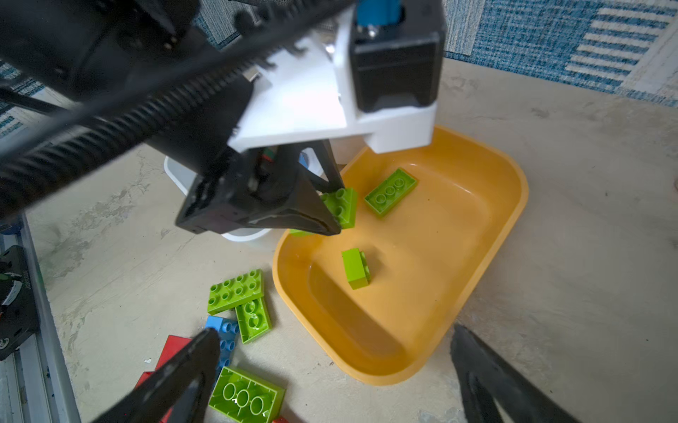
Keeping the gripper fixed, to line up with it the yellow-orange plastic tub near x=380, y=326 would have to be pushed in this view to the left.
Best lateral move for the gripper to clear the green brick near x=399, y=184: left.
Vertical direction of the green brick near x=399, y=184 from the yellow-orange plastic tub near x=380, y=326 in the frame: up
